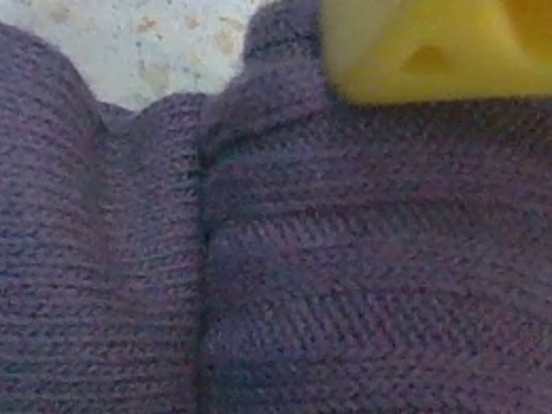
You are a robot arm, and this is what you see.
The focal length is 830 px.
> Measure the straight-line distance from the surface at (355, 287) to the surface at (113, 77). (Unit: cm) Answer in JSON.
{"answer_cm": 5.0}
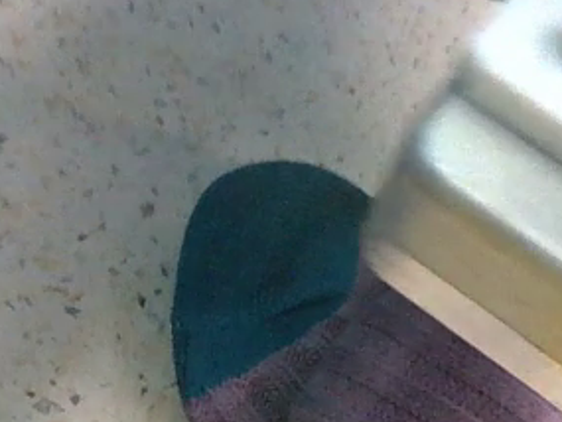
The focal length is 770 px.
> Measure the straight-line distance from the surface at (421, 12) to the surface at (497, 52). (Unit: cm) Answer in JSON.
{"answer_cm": 19.2}
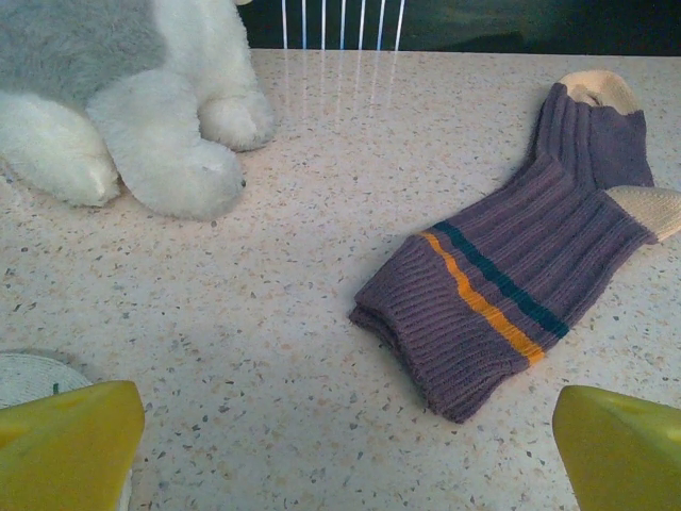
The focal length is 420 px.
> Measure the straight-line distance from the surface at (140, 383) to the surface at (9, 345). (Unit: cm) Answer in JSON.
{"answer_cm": 6.6}
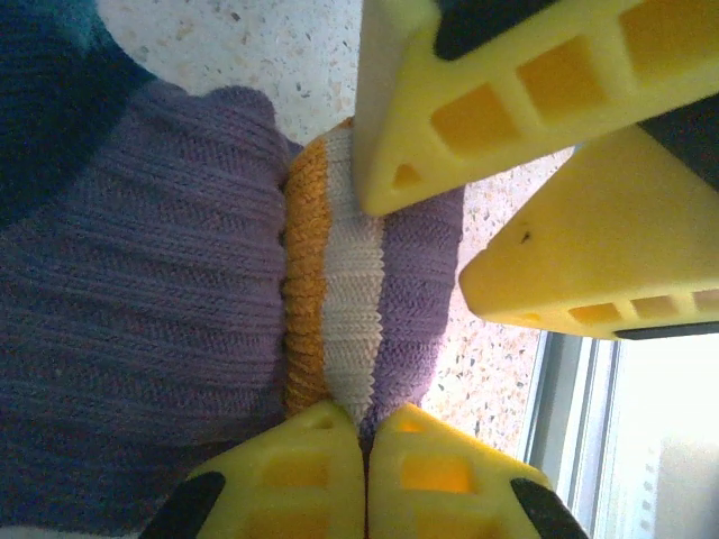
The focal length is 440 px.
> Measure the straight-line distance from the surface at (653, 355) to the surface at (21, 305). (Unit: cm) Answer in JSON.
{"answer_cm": 34.4}
